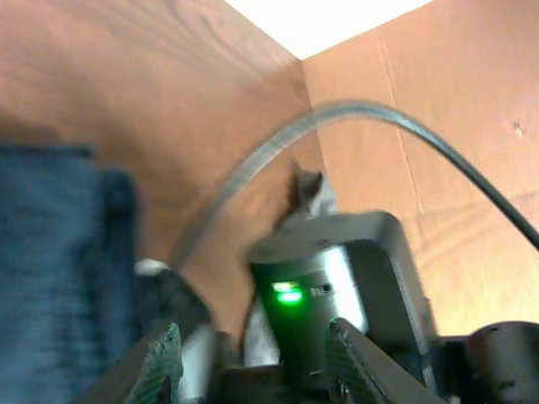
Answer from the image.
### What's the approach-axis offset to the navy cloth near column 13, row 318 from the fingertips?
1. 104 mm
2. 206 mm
1. 104 mm

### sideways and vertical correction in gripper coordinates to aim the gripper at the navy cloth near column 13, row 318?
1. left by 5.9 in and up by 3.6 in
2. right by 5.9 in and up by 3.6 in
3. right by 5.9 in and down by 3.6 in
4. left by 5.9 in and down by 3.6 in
4. left by 5.9 in and down by 3.6 in

